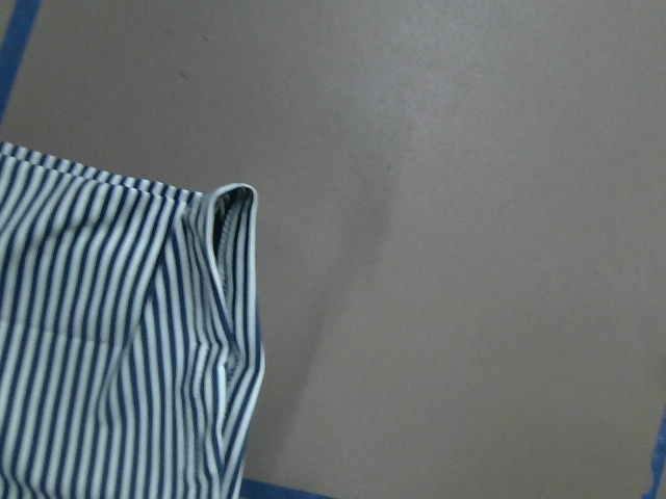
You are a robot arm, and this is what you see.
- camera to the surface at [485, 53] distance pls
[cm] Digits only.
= 26.7
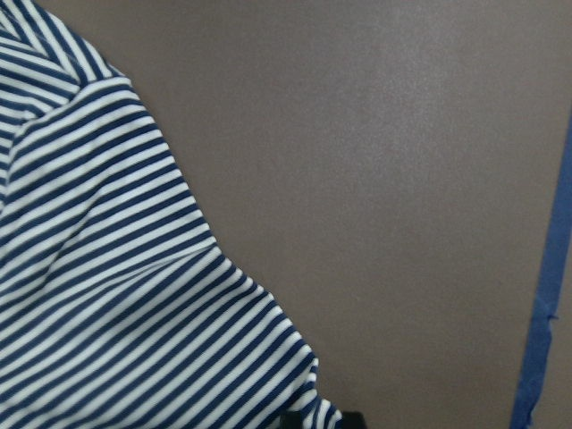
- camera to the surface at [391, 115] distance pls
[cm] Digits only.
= 18.0
